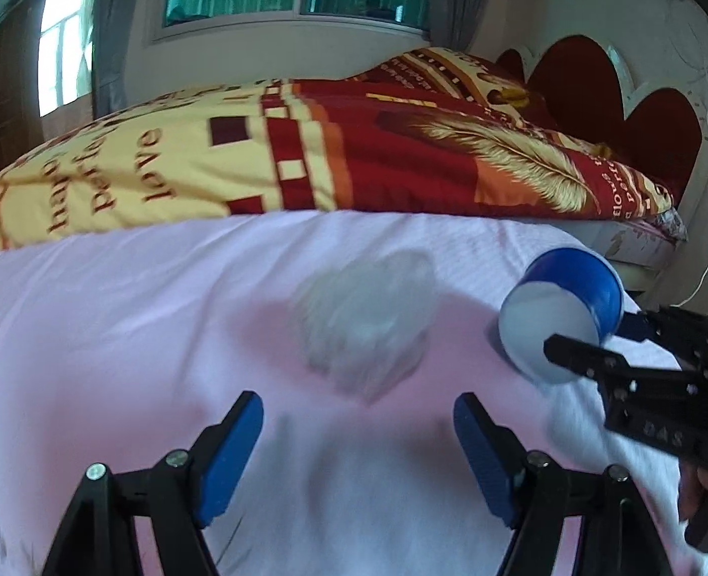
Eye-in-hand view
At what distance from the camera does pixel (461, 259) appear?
About 274 millimeters from the camera.
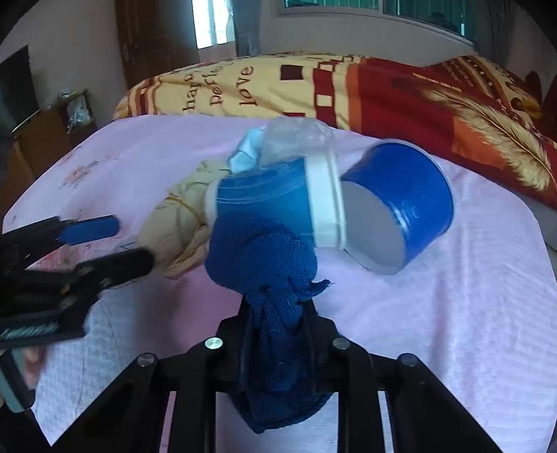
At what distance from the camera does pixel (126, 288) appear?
About 149 millimeters from the camera.
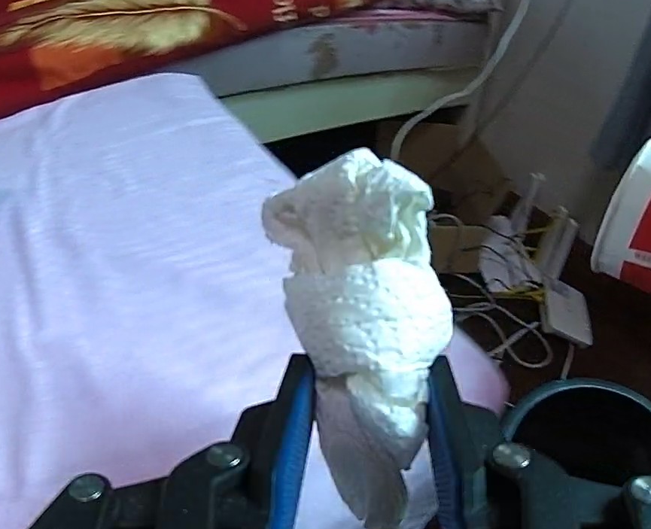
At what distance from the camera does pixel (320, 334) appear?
About 107 millimeters from the camera.
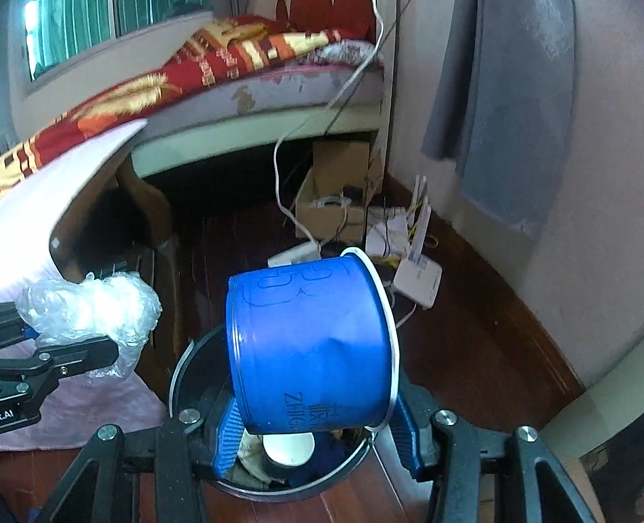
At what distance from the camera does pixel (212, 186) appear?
About 1000 millimeters from the camera.
